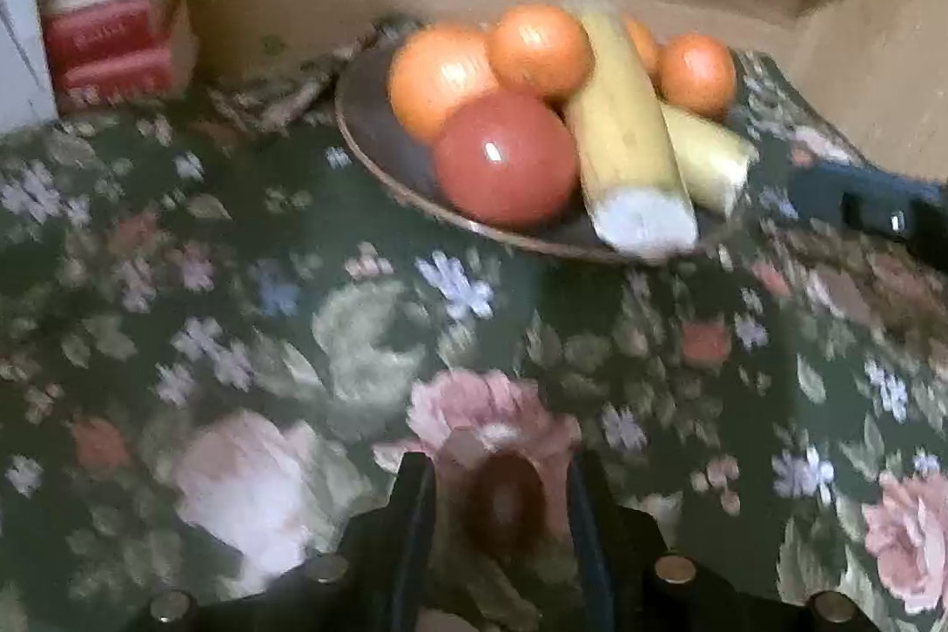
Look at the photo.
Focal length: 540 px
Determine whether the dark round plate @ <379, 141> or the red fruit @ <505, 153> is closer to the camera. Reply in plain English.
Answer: Looking at the dark round plate @ <379, 141> and the red fruit @ <505, 153>, what sits nearer the lens is the red fruit.
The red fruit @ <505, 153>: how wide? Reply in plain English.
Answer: Width-wise, the red fruit @ <505, 153> comes in at 4.4 centimeters.
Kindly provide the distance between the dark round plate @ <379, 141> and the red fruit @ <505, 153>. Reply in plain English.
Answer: In the real scene, the dark round plate @ <379, 141> and the red fruit @ <505, 153> are separated by 7.1 centimeters, point to point.
